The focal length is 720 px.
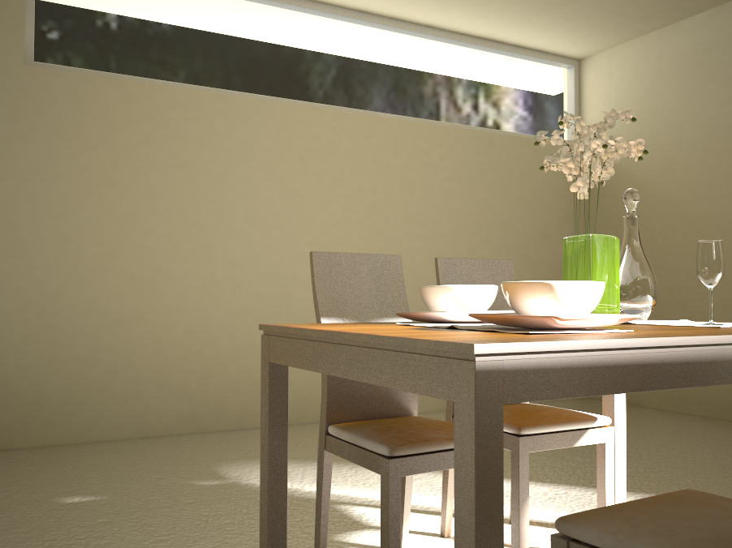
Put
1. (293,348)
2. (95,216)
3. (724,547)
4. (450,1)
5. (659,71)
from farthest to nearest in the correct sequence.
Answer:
1. (659,71)
2. (450,1)
3. (95,216)
4. (293,348)
5. (724,547)

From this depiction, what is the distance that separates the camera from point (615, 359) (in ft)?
4.35

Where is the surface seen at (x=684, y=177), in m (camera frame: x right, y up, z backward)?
(2.41, 0.73, -5.43)

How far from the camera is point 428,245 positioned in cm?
546

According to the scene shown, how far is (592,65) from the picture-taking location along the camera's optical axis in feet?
20.6

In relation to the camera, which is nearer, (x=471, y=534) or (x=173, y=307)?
(x=471, y=534)

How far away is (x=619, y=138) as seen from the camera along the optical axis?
2098mm

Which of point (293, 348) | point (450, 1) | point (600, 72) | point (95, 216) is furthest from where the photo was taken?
point (600, 72)

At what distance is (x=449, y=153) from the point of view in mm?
5581

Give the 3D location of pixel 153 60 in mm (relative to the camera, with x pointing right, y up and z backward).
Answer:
(-1361, 1372, -4629)

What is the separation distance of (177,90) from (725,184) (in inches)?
151

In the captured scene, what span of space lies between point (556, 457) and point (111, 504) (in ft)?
7.50

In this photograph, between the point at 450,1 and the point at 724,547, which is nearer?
the point at 724,547

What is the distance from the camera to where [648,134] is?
5.74m

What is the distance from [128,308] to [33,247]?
637mm

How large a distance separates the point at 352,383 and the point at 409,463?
421mm

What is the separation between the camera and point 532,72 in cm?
617

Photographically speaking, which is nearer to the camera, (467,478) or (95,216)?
(467,478)

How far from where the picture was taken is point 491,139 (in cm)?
578

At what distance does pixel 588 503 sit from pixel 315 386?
2.34 meters

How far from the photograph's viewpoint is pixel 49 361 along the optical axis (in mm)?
4178

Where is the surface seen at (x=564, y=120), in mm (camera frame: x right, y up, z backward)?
(552, 428, -1999)

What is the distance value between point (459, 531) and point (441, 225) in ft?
14.5
